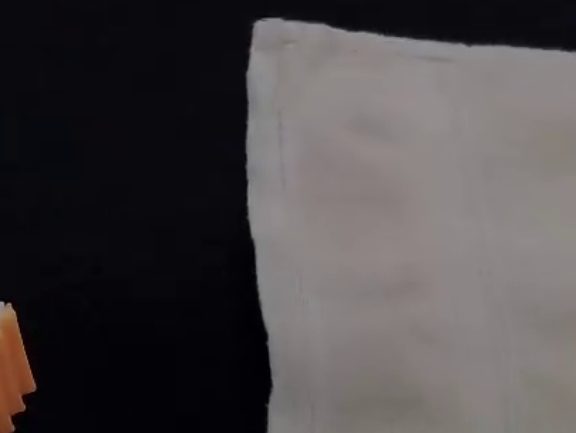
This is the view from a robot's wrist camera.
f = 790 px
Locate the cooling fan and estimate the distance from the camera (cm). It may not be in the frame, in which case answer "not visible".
not visible
Give the pixel coordinates of the towel. It may not be in the frame, in which case answer "not visible".
(x=404, y=272)
I'd like the distance from the camera to pixel (x=103, y=64). Report lengths in cm. Leave out the unit.
29
does pixel (x=495, y=225) sit further than 42 centimetres away from the lens
no
